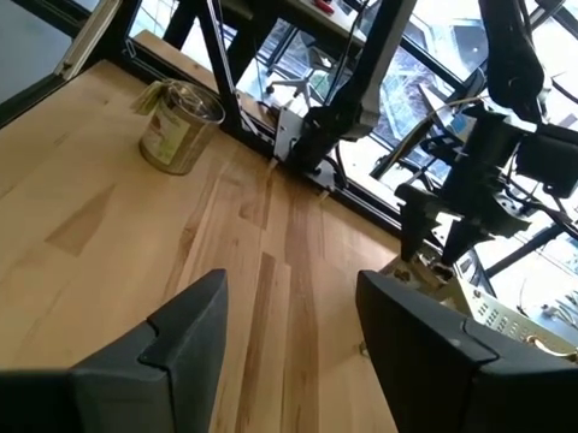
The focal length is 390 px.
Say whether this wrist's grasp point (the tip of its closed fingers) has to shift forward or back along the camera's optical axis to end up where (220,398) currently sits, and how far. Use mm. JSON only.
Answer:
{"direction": "forward", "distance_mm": 223}

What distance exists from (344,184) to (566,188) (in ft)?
1.119

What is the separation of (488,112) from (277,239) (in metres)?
0.310

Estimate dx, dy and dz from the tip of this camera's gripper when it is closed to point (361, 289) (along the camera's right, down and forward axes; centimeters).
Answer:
(1.6, 0.1, -0.4)

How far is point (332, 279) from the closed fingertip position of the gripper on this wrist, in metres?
0.449

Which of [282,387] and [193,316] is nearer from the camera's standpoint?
[193,316]

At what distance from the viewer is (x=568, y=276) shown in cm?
415.0

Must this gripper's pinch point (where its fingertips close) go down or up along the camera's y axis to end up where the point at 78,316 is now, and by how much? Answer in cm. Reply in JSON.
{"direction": "down", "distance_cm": 6.3}

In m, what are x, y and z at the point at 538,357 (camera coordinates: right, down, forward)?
(0.039, 0.022, 0.063)

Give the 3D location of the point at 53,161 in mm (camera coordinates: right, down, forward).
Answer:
(-245, -57, 389)

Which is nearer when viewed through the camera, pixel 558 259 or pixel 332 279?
pixel 332 279

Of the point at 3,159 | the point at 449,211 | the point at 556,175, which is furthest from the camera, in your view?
the point at 449,211

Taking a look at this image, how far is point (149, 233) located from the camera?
0.406m

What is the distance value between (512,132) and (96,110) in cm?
51.5

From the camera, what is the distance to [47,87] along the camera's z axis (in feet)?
1.499

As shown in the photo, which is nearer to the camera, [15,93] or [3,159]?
[3,159]

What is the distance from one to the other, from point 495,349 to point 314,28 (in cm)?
114.8

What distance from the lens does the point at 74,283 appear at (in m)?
0.319

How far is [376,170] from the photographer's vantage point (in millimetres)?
2877

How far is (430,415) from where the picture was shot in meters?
0.072

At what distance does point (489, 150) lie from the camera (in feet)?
1.632

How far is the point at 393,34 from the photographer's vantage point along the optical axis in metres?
0.579

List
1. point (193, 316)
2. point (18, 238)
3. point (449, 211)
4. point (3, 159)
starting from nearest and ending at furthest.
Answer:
1. point (193, 316)
2. point (18, 238)
3. point (3, 159)
4. point (449, 211)

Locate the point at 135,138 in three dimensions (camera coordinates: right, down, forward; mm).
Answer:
(-199, -100, 493)

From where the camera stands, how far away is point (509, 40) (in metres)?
0.473

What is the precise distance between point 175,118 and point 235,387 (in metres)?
0.296

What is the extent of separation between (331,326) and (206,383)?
0.421 meters
